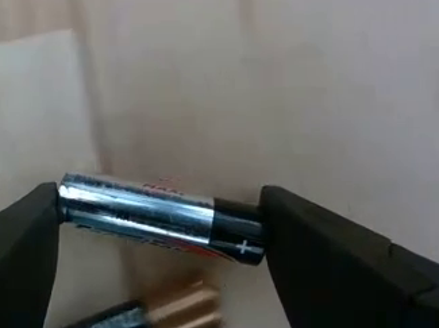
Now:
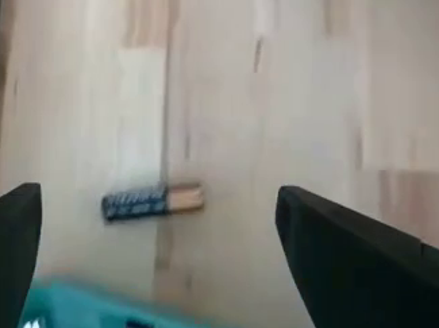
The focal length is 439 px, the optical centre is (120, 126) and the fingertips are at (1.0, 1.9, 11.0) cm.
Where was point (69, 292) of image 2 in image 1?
out of view
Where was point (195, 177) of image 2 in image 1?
[186, 267]
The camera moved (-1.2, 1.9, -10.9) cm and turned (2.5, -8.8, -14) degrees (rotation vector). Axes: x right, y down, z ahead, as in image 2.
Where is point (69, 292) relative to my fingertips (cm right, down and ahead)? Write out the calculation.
Same point in image 1: out of view, so can't triangulate
Depth by eye ≈ 21.1 cm
Right of the camera = (x - centre x) * depth / focal length = (69 - 120) * 21.1 / 439 = -2.5 cm
Down from the camera = (y - centre y) * depth / focal length = (292 - 126) * 21.1 / 439 = 8.0 cm
From the fingertips = (right, down, depth) - fingertips = (-2.5, 8.0, 21.1) - (1.0, 1.9, 11.0) = (-3.5, 6.1, 10.1) cm
Between the fingers? no
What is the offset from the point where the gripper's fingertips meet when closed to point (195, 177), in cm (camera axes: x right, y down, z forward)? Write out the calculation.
Same point in image 1: (186, 267)
Lens distortion: small
Corrected for the turn = (186, 267) rotated by (-2.5, 8.8, 14) degrees = (217, 314)
Disparity in y = 314 - 177 = 137 px
Pixels from centre = 314 - 126 = 188 px
Depth = (focal length * move down - pixels from centre * move ahead) / disparity = (439 * 1.9 - 188 * (-10.9)) / 137 = (834.1 - (-2049.2)) / 137 = 2883.3 / 137 = 21.0 cm
Right of the camera = (x - centre x) * depth / focal length = (195 - 120) * 21.0 / 439 = 3.6 cm
Down from the camera = (y - centre y) * depth / focal length = (177 - 126) * 21.0 / 439 = 2.4 cm
From the fingertips = (right, down, depth) - fingertips = (3.6, 2.4, 21.0) - (1.0, 1.9, 11.0) = (2.6, 0.5, 10.0) cm
Between the fingers? no
